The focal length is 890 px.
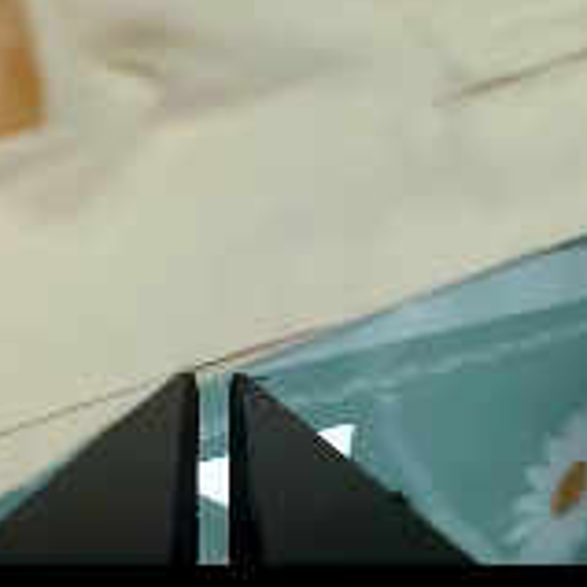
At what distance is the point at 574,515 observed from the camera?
22.31 inches

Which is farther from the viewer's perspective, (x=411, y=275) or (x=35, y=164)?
(x=411, y=275)

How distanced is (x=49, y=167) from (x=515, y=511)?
1.180 feet

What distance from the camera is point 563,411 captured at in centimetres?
52.0

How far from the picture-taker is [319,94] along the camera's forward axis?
32.6cm

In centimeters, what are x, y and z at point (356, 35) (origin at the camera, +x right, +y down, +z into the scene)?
(2.3, -9.5, 32.7)

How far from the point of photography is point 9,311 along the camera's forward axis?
10.79 inches

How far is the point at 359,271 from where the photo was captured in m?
0.372

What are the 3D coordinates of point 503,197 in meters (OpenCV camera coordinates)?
(0.097, -0.045, 0.418)

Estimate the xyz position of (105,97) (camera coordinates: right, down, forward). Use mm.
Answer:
(-59, -61, 272)

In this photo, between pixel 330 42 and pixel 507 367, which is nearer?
pixel 330 42

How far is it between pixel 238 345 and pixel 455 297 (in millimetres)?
126

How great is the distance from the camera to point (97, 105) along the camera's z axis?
0.889 feet

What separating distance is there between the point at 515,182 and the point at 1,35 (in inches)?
10.04

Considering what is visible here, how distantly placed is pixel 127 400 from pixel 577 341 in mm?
288

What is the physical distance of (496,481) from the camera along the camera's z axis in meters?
0.496

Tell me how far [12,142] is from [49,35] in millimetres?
33

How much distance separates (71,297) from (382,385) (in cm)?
16.8

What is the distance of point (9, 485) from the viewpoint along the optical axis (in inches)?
11.43

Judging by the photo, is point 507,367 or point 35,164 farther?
point 507,367

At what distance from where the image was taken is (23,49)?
250mm
